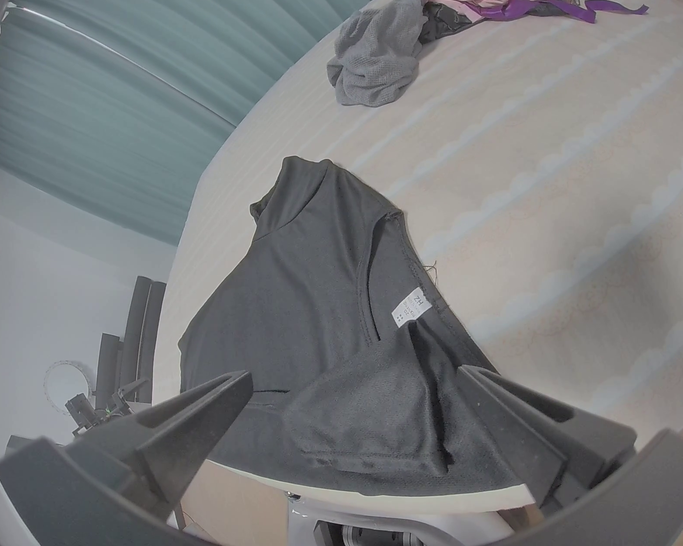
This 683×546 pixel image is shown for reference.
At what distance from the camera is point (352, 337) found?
0.650 ft

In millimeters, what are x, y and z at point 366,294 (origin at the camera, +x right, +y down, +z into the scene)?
(22, 20, 201)

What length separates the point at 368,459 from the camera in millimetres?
152

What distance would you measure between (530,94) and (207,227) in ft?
2.673

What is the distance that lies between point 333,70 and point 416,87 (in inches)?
8.47

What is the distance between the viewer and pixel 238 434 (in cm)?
27.3

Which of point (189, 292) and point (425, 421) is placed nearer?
point (425, 421)

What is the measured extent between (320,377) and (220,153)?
4.453ft

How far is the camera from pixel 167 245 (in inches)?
86.20

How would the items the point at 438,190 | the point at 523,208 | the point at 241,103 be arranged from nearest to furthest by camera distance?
the point at 523,208
the point at 438,190
the point at 241,103

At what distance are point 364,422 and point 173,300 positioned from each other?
33.62 inches

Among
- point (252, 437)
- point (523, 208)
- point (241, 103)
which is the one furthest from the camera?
point (241, 103)

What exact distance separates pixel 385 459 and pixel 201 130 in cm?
189.8

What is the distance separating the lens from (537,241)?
4.85 inches

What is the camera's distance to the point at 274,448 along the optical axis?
0.221 m

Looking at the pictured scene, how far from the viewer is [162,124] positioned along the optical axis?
3.690 feet

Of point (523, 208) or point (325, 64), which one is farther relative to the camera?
point (325, 64)

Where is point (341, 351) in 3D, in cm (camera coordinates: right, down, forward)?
(0.0, 7.2, 20.0)

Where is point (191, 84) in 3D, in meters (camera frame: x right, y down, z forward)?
(-0.955, -1.160, 0.970)

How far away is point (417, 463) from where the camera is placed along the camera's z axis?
12.9cm

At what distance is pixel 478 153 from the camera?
0.545ft

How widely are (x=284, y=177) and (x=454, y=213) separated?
284 mm

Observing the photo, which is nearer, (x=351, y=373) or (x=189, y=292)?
(x=351, y=373)
